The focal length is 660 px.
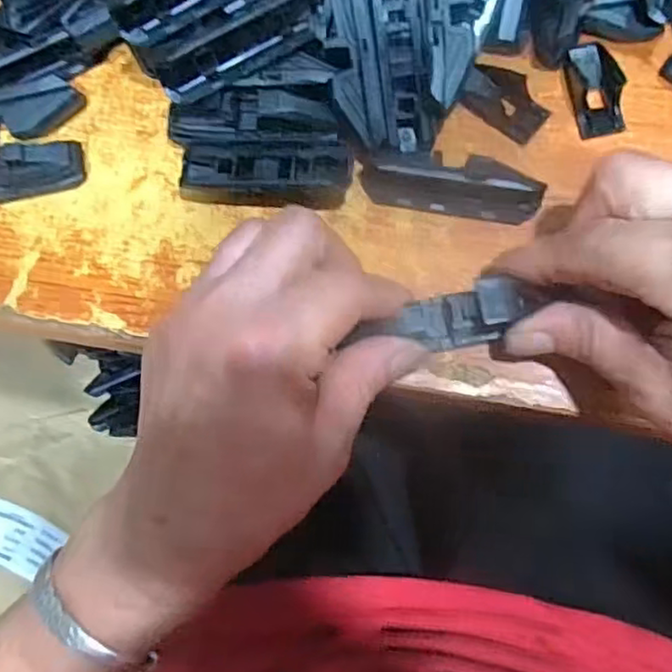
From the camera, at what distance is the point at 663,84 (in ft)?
0.936

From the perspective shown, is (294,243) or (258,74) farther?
(258,74)

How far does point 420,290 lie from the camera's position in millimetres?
275

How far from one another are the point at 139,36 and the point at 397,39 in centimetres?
10.7

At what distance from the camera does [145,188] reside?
293mm

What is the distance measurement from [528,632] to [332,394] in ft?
0.792

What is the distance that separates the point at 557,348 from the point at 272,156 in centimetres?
13.7

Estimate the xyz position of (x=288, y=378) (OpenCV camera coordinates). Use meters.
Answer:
(-0.015, 0.013, 0.200)

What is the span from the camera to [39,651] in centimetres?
22.0

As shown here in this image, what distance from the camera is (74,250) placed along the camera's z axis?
28.7 centimetres

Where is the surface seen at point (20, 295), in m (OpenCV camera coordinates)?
(-0.136, -0.017, 0.284)

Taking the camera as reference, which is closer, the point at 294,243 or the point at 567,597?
the point at 294,243

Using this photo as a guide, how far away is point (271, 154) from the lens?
0.897ft

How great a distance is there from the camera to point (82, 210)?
0.293 metres

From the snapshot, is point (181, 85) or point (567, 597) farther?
point (567, 597)

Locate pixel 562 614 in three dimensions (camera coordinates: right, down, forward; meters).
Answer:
(0.135, 0.166, 0.392)

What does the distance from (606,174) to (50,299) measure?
226 millimetres

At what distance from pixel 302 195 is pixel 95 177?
0.098 meters

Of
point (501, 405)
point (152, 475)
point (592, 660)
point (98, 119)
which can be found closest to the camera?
point (152, 475)

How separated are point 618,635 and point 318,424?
27.2 cm

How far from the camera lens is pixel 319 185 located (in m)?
0.270

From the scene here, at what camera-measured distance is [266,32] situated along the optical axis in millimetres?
274

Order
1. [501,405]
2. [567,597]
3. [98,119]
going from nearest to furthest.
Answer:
1. [501,405]
2. [98,119]
3. [567,597]
